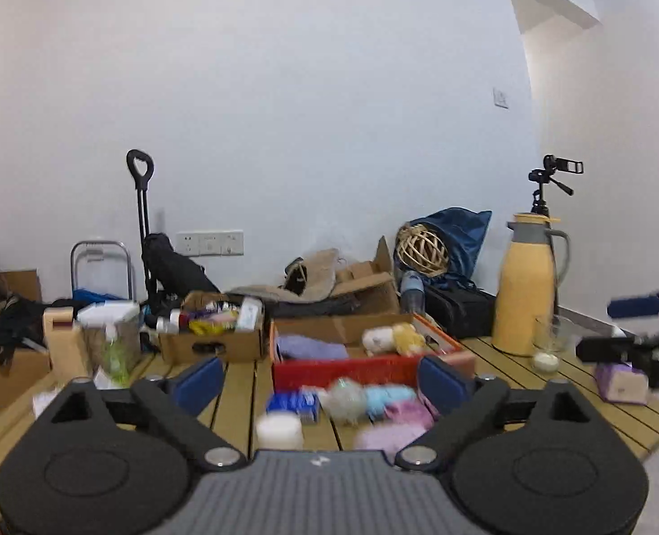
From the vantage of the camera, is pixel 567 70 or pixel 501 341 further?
pixel 567 70

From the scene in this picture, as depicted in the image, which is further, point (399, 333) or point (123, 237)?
point (123, 237)

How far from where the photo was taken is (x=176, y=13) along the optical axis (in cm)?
102.0

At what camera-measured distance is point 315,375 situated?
503 mm

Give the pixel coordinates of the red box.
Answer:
[346, 370]

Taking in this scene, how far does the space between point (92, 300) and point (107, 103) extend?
80.3 cm

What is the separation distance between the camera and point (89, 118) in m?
1.027

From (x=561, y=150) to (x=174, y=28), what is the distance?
2.723m

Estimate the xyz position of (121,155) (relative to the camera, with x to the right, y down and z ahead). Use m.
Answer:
(-0.817, -0.449, 1.085)

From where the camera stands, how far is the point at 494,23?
124.8 cm

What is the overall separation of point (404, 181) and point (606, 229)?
1.729 metres

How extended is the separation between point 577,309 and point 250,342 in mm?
2493

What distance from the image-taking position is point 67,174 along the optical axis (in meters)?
1.042

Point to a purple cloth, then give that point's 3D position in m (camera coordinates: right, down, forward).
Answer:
(312,350), at (-0.032, 0.163, 0.648)

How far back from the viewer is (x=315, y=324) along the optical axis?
72.4 cm

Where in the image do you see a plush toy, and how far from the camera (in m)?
(393, 339), 0.686 m

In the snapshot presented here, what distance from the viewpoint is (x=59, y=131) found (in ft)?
3.280

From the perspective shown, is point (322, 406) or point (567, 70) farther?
point (567, 70)

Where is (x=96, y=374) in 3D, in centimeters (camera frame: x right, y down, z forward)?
(-45.6, 20.7, 51.6)

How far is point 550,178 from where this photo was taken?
106.2 cm
